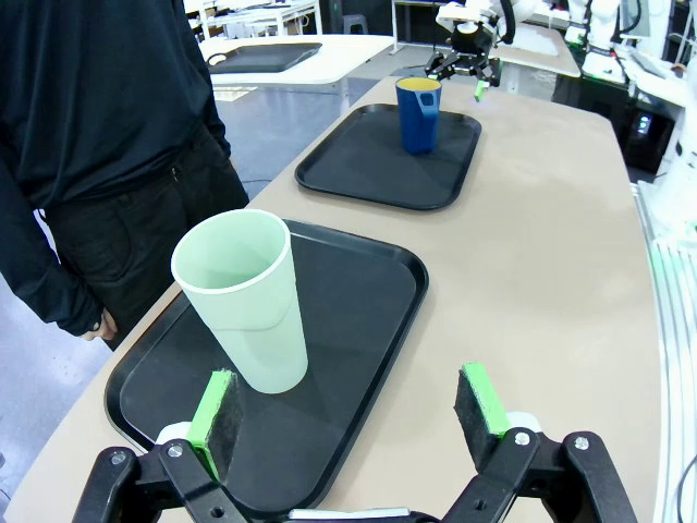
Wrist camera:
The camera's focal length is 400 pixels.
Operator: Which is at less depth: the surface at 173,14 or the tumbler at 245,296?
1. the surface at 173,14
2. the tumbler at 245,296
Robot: 2
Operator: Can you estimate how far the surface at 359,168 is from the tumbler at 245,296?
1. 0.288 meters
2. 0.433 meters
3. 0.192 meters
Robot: 2
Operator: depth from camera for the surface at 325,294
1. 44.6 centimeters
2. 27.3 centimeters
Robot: 1
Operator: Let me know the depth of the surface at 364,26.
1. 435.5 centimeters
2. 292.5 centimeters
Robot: 1
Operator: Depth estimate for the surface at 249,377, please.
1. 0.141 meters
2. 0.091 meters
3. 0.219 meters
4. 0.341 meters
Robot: 4
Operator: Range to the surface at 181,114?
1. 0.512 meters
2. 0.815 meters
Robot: 1
